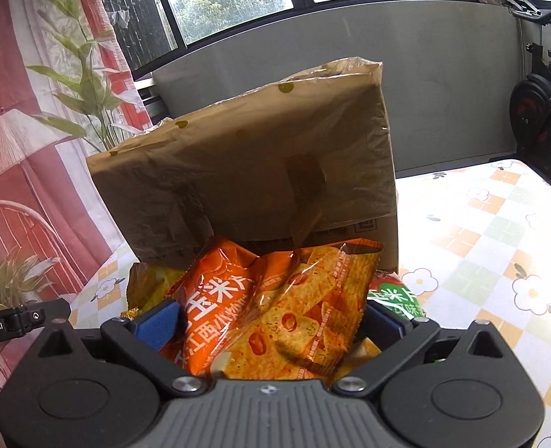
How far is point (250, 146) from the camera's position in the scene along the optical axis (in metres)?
0.21

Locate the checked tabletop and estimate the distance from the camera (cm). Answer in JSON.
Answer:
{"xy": [496, 249], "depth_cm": 26.3}

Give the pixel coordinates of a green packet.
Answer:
(394, 298)

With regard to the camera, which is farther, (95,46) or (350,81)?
(95,46)

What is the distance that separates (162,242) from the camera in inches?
11.34

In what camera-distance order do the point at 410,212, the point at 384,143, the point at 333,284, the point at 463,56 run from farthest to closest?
the point at 463,56, the point at 410,212, the point at 384,143, the point at 333,284

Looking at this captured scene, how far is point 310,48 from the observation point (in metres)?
1.22

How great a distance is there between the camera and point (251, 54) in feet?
4.13

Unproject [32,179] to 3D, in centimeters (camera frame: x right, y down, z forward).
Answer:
(-51.3, -10.1, 42.4)

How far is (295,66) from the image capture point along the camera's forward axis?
128.0 centimetres

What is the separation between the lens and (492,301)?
215 millimetres

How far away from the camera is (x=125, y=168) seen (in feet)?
0.78

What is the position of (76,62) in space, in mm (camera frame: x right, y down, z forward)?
(-532, -444, 522)

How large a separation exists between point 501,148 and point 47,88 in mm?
2226

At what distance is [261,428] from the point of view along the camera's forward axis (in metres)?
0.04

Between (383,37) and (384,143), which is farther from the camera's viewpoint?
(383,37)

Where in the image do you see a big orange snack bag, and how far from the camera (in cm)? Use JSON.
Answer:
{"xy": [270, 306], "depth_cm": 11.0}

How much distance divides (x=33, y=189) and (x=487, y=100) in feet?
6.79

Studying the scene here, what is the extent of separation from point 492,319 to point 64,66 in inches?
37.45

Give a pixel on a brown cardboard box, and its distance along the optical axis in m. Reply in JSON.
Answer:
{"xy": [252, 166], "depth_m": 0.221}

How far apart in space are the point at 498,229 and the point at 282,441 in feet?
1.28
